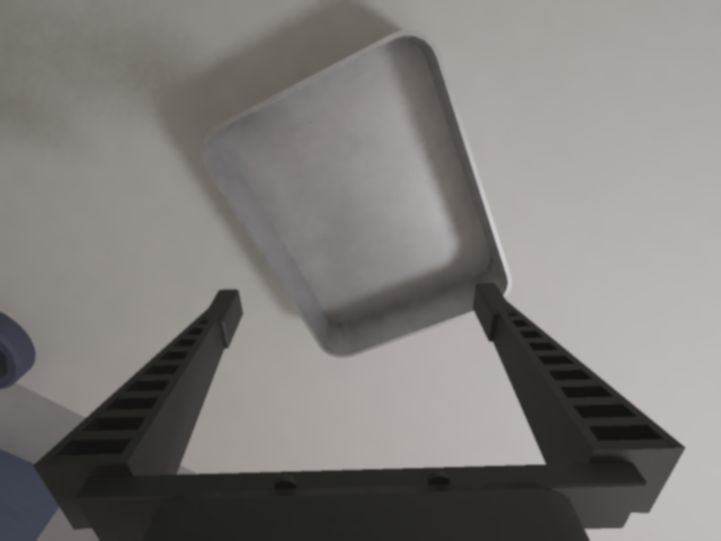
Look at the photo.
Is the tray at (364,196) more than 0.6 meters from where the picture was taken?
No
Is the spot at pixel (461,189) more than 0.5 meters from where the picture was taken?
No
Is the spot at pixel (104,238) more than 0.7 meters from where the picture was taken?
No
